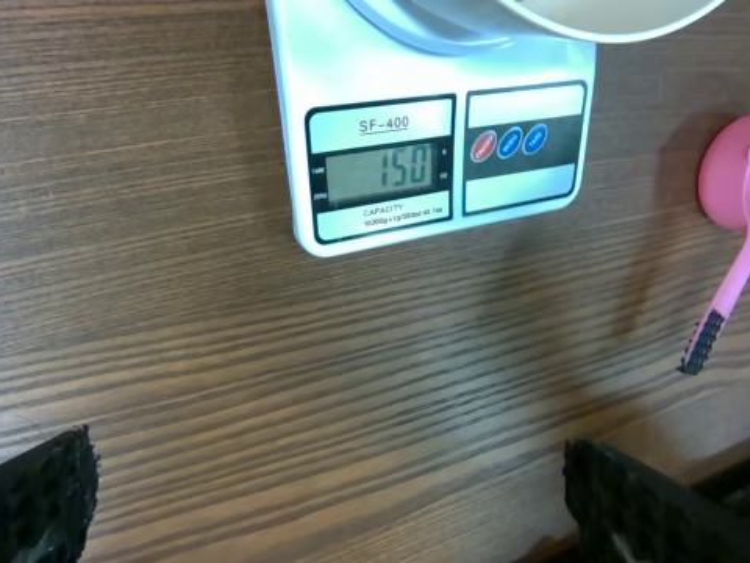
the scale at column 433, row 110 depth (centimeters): 21.1
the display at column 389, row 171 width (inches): 0.7
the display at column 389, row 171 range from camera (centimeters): 21.4
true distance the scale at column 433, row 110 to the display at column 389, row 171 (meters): 0.031
